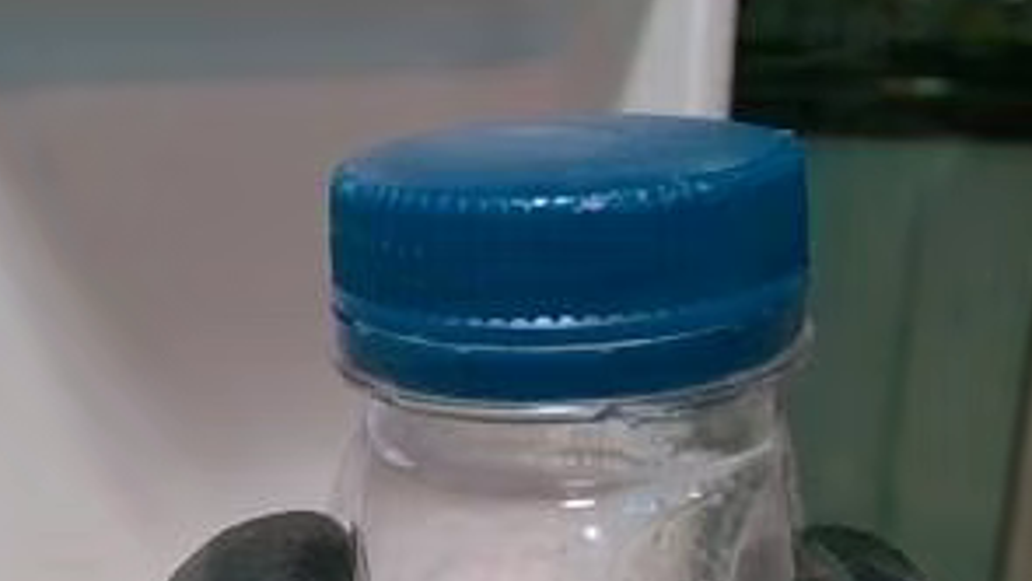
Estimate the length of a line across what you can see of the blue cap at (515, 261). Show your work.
True size ≈ 2.6 cm
Opposite edges: (335, 271), (807, 247)
Apparent size = √((807 - 335)² + (271 - 247)²) = 473 px
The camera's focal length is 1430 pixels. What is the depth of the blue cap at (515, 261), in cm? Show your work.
Depth = focal length × true size / apparent size = 1430 × 2.6 / 473 = 7.9 cm
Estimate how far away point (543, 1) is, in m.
0.325
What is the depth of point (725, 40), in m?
0.319
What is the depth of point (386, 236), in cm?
7.7
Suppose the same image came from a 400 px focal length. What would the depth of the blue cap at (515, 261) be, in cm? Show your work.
Depth = focal length × true size / apparent size = 400 × 2.6 / 473 = 2.2 cm
